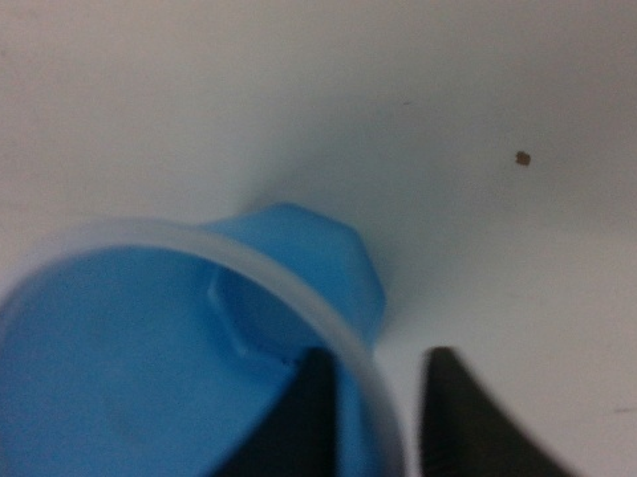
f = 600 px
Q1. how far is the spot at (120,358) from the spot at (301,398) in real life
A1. about 0.067 m

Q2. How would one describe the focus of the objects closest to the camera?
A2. The objects closest to the camera are noticeably blurred and out of focus.

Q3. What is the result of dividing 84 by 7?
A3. Twelve

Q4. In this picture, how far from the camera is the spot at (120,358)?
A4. about 0.144 m

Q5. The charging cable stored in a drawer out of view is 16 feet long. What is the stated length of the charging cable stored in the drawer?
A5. 16 feet

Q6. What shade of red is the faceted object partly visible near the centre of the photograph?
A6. The faceted object is not red; it is blue.

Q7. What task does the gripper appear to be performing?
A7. The gripper appears to be handling or positioning a round-rimmed object near a faceted one.

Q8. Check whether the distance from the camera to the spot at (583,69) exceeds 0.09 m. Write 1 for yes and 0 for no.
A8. 1

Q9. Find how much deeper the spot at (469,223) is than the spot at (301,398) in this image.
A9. about 0.048 m

